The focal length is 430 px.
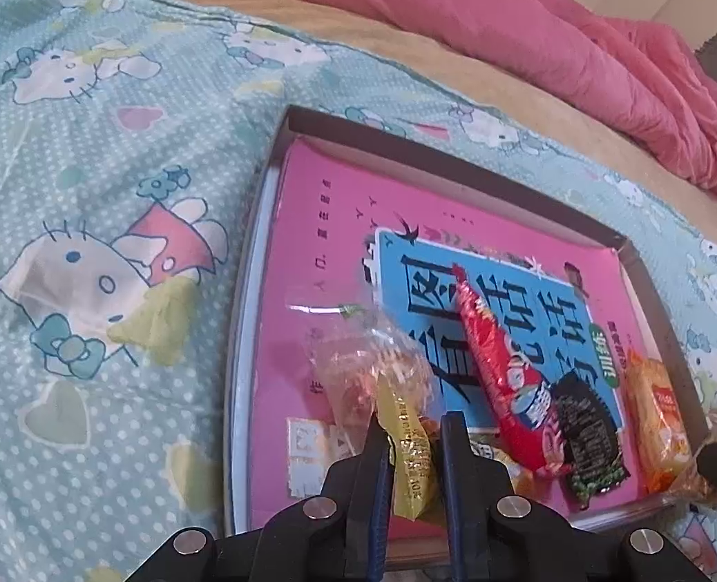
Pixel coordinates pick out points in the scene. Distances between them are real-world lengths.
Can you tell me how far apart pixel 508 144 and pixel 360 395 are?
0.337 metres

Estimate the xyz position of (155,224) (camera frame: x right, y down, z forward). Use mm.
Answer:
(-97, -32, 186)

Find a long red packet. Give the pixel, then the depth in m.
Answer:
[503, 382], 0.171 m

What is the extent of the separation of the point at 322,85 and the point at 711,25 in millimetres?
2734

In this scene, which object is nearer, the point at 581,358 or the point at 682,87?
the point at 581,358

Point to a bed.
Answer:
(50, 174)

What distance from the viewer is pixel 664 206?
49.8 cm

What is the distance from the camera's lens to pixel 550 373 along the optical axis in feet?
0.737

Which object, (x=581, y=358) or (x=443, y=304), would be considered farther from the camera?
(x=581, y=358)

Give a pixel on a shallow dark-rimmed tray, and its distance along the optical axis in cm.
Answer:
(450,157), 26.6 cm

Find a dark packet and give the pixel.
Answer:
(589, 435)

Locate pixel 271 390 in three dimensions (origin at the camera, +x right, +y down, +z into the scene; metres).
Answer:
(-0.035, 0.038, 0.162)

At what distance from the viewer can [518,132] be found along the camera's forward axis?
0.401 meters

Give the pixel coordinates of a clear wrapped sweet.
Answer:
(355, 374)

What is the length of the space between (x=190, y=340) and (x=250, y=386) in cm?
3.0

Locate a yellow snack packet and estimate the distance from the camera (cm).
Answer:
(405, 451), 11.3 cm

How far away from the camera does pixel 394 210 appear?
0.834ft

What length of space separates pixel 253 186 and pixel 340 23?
0.999ft

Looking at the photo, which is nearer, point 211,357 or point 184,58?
point 211,357

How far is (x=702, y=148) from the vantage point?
0.736 metres

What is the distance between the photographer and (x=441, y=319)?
0.219m

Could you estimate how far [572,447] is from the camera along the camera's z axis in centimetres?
17.7

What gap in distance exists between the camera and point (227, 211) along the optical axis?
19.8 centimetres
